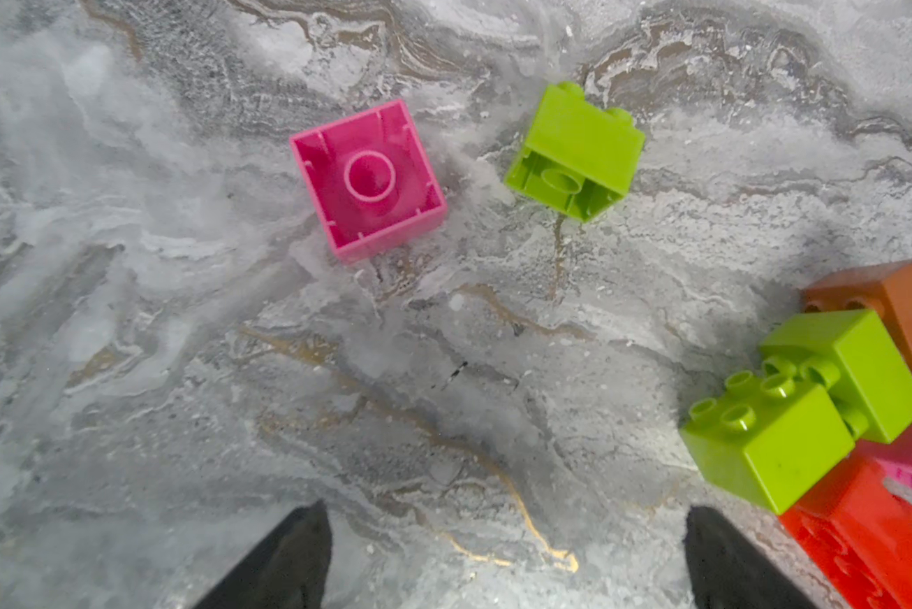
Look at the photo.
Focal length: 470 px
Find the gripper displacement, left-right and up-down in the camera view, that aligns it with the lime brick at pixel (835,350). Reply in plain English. It needs 9.5 centimeters right and 0.8 centimeters up.
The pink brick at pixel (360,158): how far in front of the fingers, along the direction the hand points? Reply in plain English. 6.2 centimeters ahead.
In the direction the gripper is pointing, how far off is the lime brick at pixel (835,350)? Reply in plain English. Approx. 4.9 centimeters.
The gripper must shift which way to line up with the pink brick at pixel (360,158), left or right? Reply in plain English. My answer: left.
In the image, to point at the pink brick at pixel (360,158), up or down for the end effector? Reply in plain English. Up.
